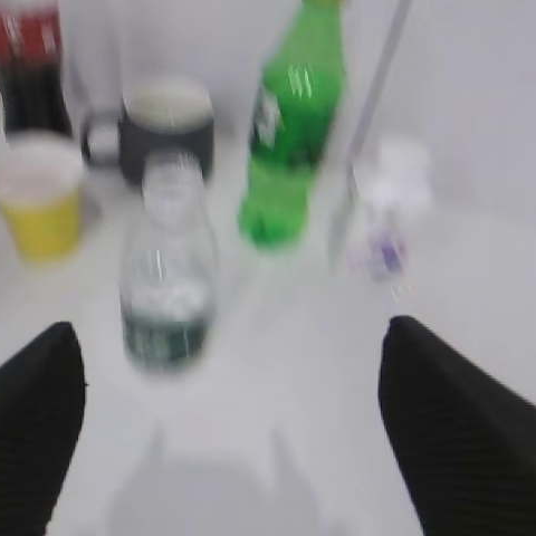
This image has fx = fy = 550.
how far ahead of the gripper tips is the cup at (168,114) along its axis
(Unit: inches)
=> Around 15.3in
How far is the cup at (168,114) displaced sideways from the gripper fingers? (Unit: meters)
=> 0.052m to the left
